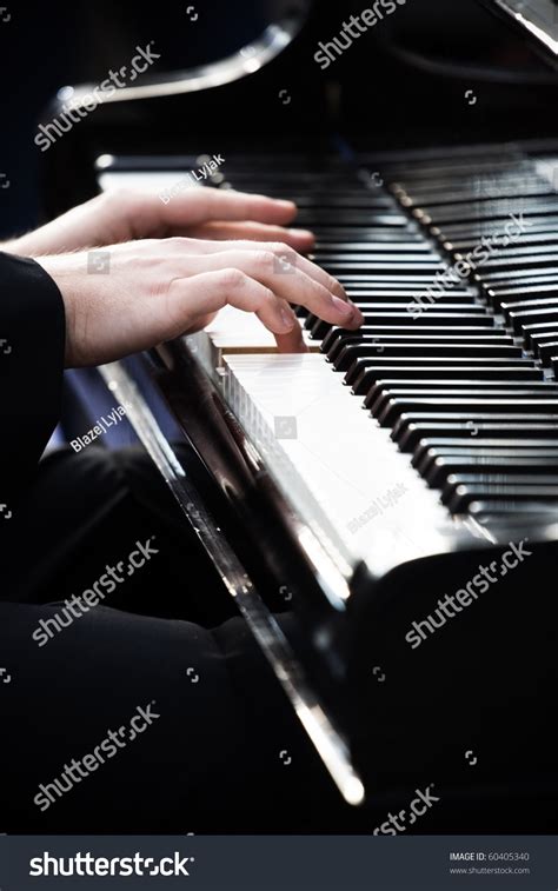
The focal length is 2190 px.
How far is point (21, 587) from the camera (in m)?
1.244
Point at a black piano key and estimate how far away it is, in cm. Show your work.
Pixel: (439, 374)
Edges: (345, 379), (540, 372)
Size in pixels = sqrt((540 - 345)^2 + (379 - 372)^2) = 195 px
Real size ≈ 9.0 cm
Depth = focal length * real size / size in pixels = 2190 * 9.0 / 195 = 101.1 cm
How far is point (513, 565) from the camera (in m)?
0.847
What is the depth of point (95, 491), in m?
1.295
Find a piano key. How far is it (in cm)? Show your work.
Pixel: (430, 365)
Edges: (345, 374), (531, 363)
Size in pixels = sqrt((531 - 345)^2 + (374 - 363)^2) = 186 px
Real size ≈ 8.7 cm
Depth = focal length * real size / size in pixels = 2190 * 8.7 / 186 = 102.4 cm
